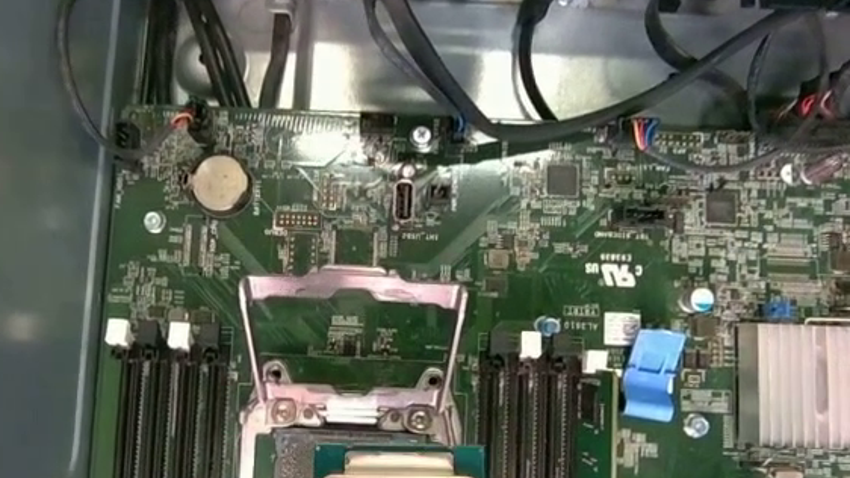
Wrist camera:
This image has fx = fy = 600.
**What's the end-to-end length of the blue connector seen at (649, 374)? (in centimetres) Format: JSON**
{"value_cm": 3.0}

